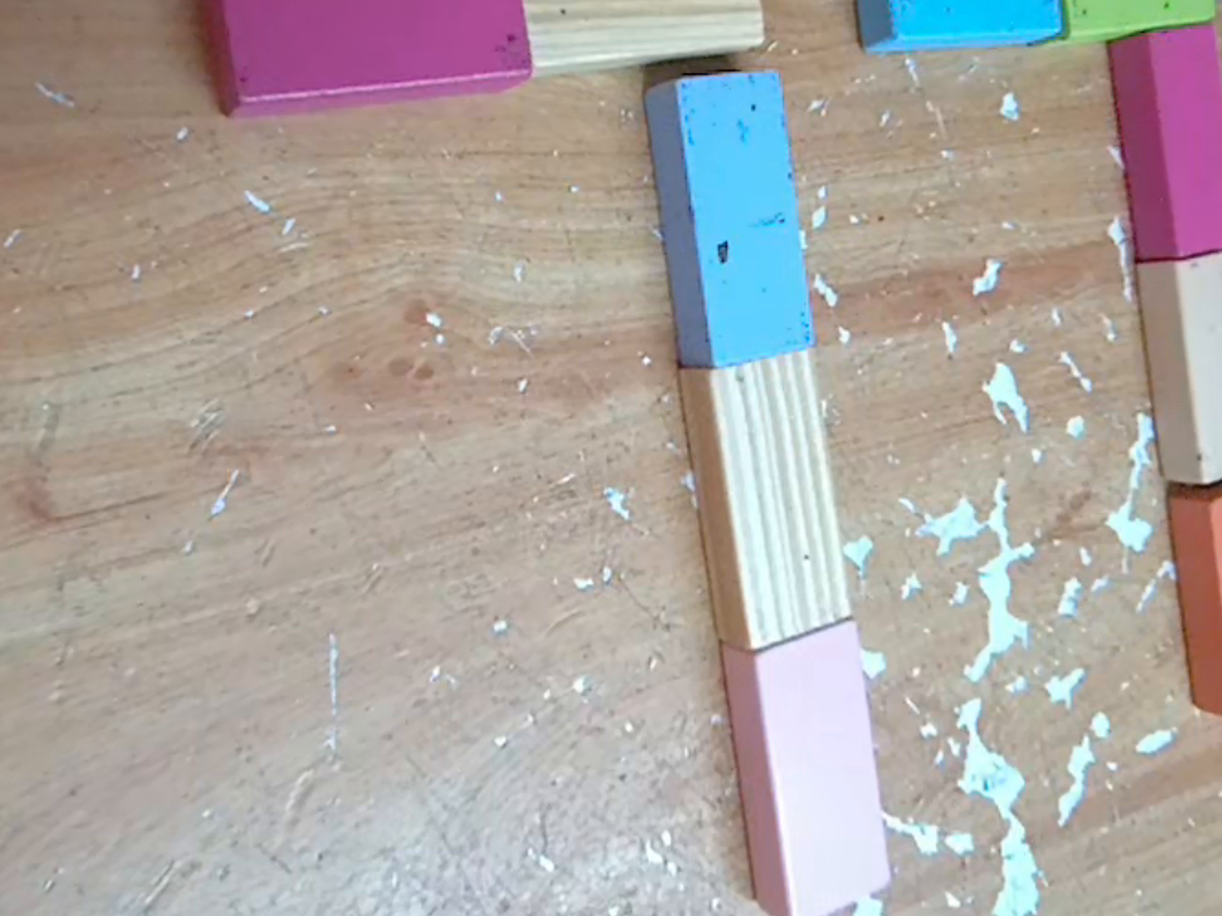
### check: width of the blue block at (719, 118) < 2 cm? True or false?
False.

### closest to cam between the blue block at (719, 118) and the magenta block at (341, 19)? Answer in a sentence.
In the depth comparison of the blue block at (719, 118) and the magenta block at (341, 19), the closer one is the magenta block.

